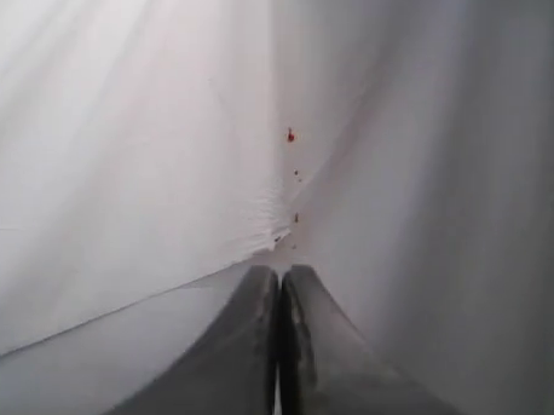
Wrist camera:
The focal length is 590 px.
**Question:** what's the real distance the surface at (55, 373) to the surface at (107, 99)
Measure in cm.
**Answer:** Around 43.5 centimeters, point to point.

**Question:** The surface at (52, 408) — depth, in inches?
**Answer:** 37.7 inches or so.

